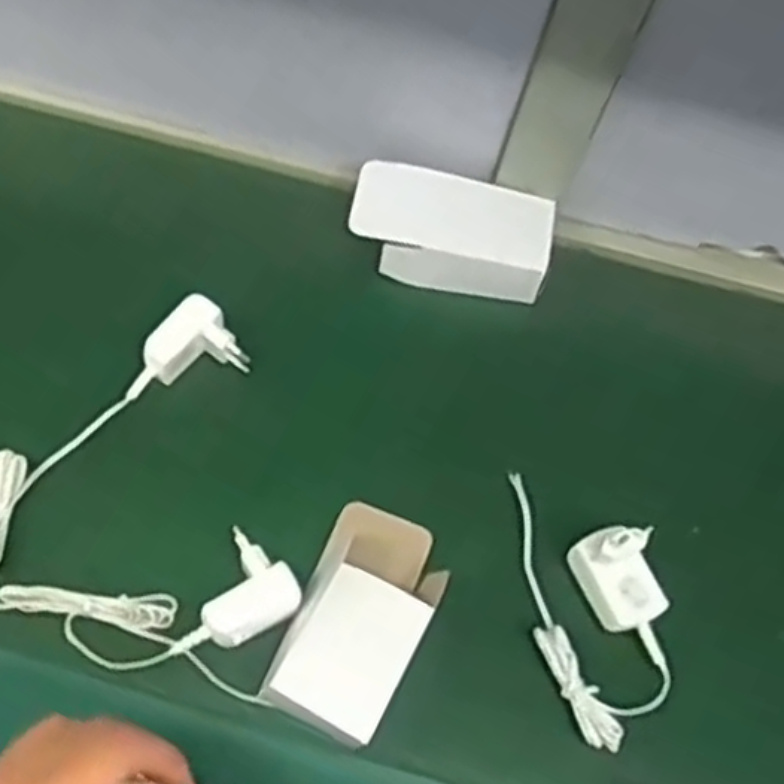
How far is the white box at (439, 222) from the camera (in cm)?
74.5
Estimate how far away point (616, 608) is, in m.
0.606
